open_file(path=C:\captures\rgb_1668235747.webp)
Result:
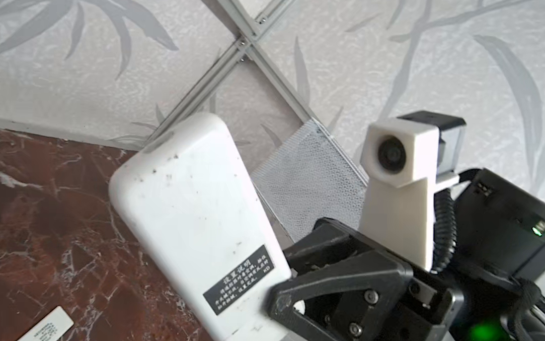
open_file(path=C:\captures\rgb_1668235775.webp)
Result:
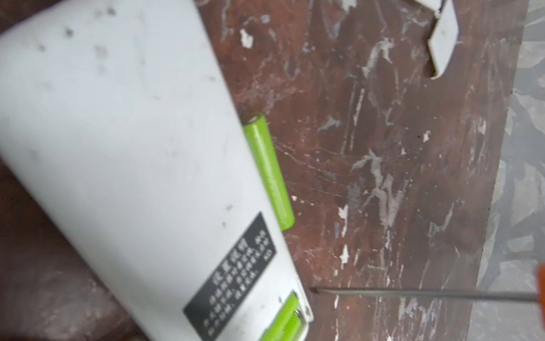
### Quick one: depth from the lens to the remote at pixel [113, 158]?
It's 0.064 m away.

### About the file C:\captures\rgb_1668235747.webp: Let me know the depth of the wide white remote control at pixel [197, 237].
That's 0.140 m.

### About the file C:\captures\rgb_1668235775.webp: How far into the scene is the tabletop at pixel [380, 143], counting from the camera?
Looks like 0.225 m.

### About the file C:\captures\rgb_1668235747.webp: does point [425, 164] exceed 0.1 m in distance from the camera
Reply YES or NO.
YES

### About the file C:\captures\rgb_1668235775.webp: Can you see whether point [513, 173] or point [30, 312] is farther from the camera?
Point [513, 173] lies farther out.

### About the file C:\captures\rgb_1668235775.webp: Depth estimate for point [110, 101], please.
The camera is 0.064 m from point [110, 101].

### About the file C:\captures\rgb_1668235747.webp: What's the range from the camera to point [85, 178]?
Estimated at 0.580 m.

